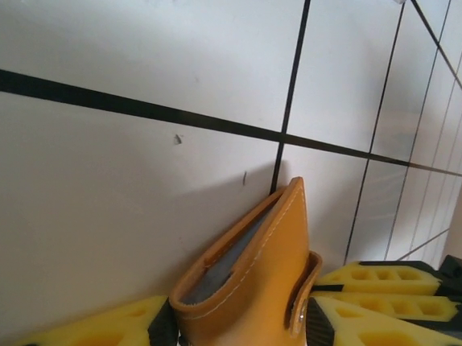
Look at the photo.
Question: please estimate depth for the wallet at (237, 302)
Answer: Close to 3.6 in.

